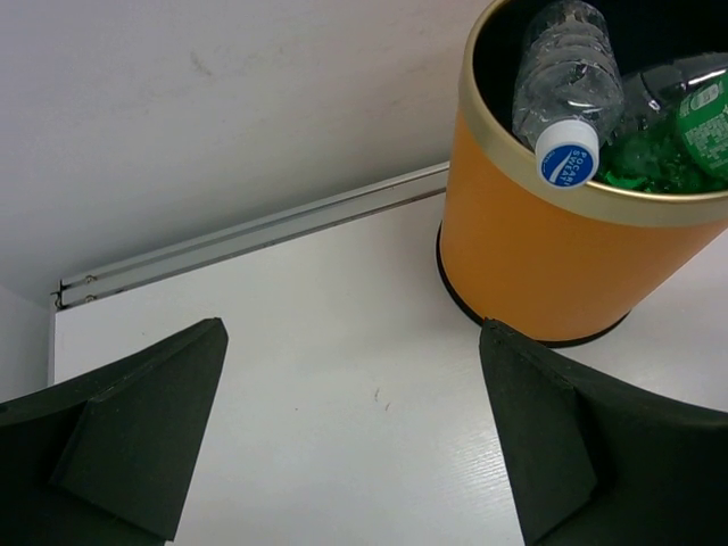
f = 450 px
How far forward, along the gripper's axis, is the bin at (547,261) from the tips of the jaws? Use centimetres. 13.7 centimetres
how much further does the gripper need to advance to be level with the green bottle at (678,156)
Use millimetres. 155 millimetres
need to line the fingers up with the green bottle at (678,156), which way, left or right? Right
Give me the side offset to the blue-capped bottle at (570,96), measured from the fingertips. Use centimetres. Right by 12.1 centimetres
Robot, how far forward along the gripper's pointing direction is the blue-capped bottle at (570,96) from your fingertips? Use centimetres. 15.1 centimetres
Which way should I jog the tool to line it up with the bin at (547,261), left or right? Right
